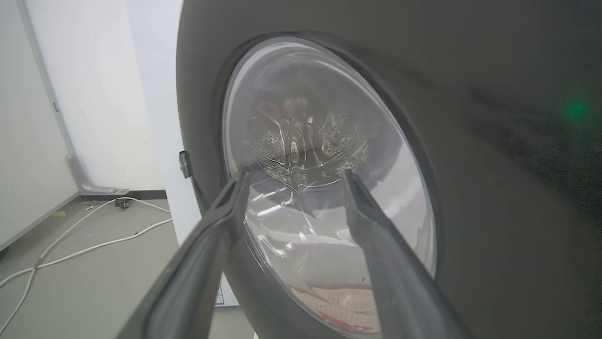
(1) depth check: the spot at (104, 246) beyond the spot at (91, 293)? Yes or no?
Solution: yes
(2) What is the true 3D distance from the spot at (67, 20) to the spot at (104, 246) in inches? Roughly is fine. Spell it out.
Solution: thirty-three inches
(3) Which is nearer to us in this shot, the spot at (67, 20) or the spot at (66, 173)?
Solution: the spot at (67, 20)
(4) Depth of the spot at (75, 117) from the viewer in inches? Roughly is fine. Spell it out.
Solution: thirty-seven inches
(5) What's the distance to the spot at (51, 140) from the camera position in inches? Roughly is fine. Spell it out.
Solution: thirty-six inches
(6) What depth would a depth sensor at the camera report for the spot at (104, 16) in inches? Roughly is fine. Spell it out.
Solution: thirty-two inches
